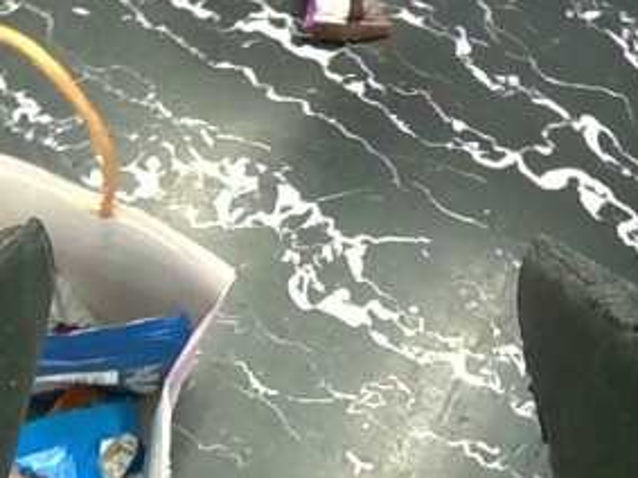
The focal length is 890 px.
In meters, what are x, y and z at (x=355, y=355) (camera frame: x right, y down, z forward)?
(0.020, 0.064, 0.511)

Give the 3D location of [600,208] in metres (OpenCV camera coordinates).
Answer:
(0.179, -0.020, 0.568)

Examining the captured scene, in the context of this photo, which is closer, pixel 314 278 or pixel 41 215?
pixel 41 215

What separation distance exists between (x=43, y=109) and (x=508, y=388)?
314 mm

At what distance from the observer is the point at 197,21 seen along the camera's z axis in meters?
0.542

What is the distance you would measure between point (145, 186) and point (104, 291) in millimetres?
163

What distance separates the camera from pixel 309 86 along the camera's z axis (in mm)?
547

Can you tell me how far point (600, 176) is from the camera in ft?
1.883

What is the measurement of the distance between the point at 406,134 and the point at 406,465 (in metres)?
0.196

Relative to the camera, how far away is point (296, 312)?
510 millimetres

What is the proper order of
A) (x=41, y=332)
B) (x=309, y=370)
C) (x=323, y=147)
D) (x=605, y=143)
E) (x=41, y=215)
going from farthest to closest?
(x=605, y=143) > (x=323, y=147) > (x=309, y=370) > (x=41, y=215) > (x=41, y=332)

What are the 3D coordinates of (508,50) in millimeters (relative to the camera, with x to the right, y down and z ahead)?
(126, -126, 583)

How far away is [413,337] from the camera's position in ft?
1.709

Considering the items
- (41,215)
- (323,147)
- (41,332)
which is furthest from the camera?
(323,147)

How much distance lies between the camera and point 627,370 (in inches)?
4.05

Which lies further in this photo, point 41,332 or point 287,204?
point 287,204

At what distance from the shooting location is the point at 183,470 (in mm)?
476

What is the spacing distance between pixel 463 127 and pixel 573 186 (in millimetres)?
80

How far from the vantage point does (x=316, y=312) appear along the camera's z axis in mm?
512

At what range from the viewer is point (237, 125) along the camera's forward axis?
1.739 ft

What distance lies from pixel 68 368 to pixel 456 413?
266mm

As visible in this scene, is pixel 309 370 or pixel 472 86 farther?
pixel 472 86

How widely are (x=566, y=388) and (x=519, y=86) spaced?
1.571 feet
